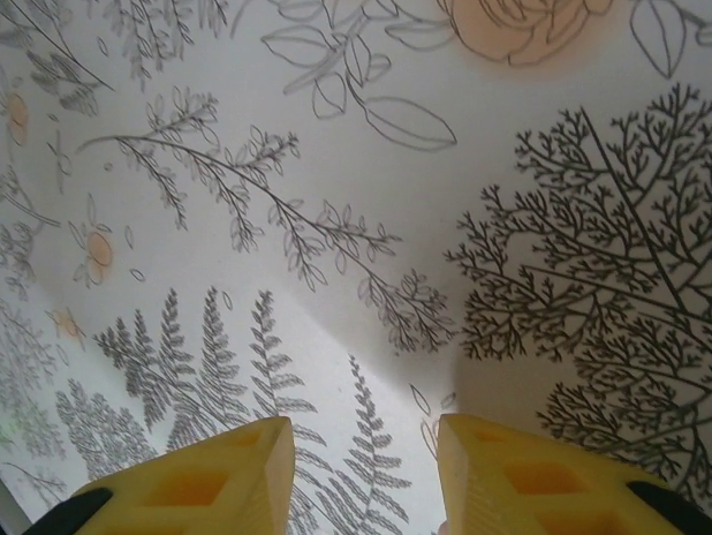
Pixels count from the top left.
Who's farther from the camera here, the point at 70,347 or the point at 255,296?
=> the point at 70,347
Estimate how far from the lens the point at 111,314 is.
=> 6.2 inches
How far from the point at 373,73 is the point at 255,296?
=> 2.5 inches
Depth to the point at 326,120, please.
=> 3.8 inches
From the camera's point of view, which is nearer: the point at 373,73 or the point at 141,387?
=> the point at 373,73
